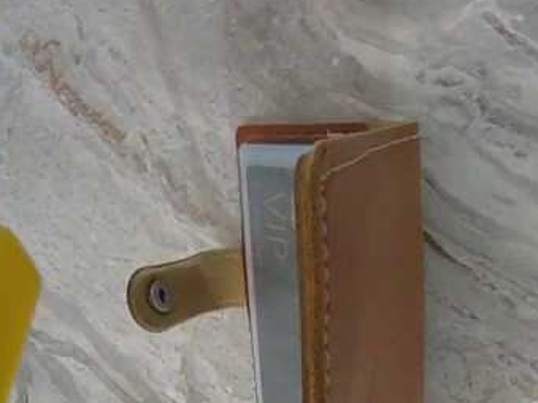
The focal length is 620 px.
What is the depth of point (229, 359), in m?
0.239
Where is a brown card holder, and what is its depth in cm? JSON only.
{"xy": [357, 181], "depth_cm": 11.1}
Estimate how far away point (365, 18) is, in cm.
17.1
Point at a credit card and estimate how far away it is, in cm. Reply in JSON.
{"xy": [267, 165], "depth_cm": 16.5}
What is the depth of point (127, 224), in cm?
25.2
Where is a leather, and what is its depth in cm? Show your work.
Pixel: (203, 284)
Opposite edges: (181, 261), (195, 316)
Size in the image = √((195 − 181)² + (316 − 261)²) = 57 px
True size ≈ 1.7 cm
Depth = focal length × true size / size in the image = 620 × 1.7 / 57 = 18.5 cm
